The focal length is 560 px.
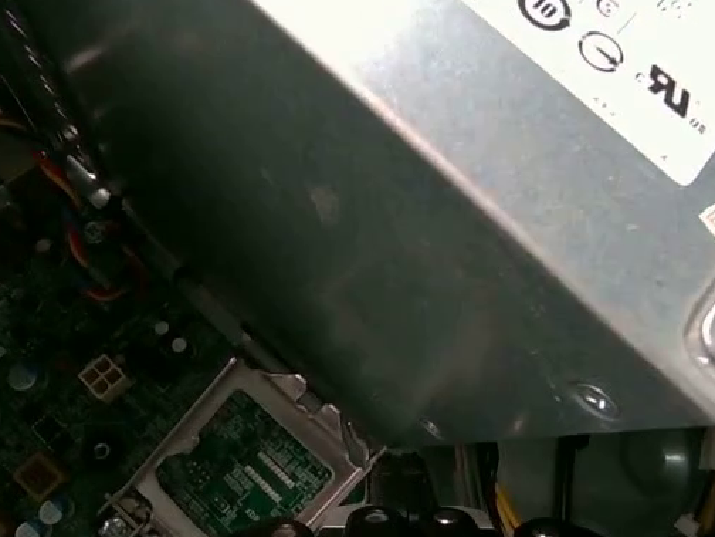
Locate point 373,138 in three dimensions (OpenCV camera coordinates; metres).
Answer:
(0.002, -0.014, 0.059)

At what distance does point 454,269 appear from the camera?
66mm

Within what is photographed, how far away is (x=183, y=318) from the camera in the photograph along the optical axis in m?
0.184

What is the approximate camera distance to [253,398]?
7.12 inches

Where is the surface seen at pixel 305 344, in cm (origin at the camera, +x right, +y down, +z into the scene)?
(-1.4, 2.1, 15.6)

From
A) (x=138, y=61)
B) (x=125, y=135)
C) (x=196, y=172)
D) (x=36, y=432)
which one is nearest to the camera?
(x=138, y=61)

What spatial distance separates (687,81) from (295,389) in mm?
147

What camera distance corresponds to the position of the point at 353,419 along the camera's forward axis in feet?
0.592

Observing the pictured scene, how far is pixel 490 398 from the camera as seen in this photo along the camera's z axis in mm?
87

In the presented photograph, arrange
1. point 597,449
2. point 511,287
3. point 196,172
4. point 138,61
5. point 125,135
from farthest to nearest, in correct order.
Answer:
point 597,449, point 125,135, point 196,172, point 138,61, point 511,287

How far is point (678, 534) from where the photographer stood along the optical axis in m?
0.143

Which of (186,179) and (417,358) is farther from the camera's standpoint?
(186,179)

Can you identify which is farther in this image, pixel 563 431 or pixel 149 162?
pixel 149 162

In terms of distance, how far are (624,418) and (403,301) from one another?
34 millimetres

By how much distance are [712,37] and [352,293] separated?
63mm

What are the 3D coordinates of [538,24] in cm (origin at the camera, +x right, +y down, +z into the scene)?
(2.1, -2.8, 6.3)

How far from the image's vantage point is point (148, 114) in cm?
11.0

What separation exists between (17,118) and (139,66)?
0.333ft

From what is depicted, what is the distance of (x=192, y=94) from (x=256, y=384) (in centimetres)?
11.6

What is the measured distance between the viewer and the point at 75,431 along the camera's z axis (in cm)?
16.8

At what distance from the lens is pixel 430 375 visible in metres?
0.100

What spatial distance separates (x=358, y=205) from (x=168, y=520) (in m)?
0.135

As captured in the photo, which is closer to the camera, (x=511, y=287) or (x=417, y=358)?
(x=511, y=287)
